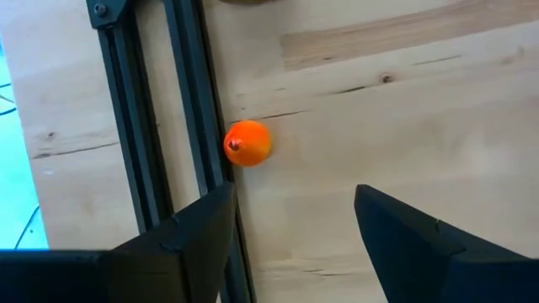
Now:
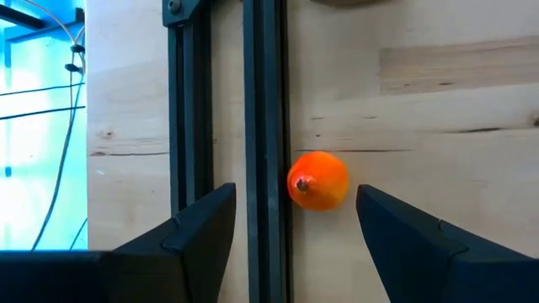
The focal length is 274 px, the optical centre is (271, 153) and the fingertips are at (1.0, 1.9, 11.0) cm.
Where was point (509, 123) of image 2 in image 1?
[370, 82]
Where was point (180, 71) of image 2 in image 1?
[116, 69]
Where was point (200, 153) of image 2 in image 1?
[147, 138]
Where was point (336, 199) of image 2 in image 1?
[263, 153]
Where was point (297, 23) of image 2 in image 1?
[213, 18]
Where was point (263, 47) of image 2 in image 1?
[188, 42]
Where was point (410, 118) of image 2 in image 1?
[307, 86]
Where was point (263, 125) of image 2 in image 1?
[198, 106]
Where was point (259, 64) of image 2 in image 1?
[187, 56]
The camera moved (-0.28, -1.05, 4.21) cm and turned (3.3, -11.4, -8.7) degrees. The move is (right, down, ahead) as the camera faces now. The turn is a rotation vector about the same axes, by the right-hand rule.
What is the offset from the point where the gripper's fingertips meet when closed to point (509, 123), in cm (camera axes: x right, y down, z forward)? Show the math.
Same point in image 1: (370, 82)
Lens distortion: small
Corrected for the turn = (370, 82) rotated by (-3.3, 11.4, 8.7) degrees = (445, 114)
Disparity in x = 445 - 509 = -64 px
Pixels from centre = 445 - 271 = 174 px
Depth = (focal length × move right - pixels from centre × move ahead) / disparity = (274 × (-0.28) - 174 × 4.21) / (-64) = (-76.72 - 732.54) / (-64) = -809.26 / (-64) = 12.6 cm
Right of the camera ≈ 11.1 cm
Down from the camera ≈ -1.4 cm
Offset = (right, down, depth) - fingertips = (11.1, -1.4, 12.6) - (1.0, 1.9, 11.0) = (10.1, -3.3, 1.6) cm
Between the fingers? no
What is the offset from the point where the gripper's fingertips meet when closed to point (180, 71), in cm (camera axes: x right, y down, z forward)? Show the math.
Same point in image 1: (116, 69)
Lens distortion: small, but the shift is too small to rely on once the turn is undone
Depth by eye ≈ 17.8 cm
Right of the camera = (x - centre x) × depth / focal length = (180 - 271) × 17.8 / 274 = -5.9 cm
Down from the camera = (y - centre y) × depth / focal length = (71 - 153) × 17.8 / 274 = -5.3 cm
Offset = (right, down, depth) - fingertips = (-5.9, -5.3, 17.8) - (1.0, 1.9, 11.0) = (-6.9, -7.2, 6.8) cm
Between the fingers? no
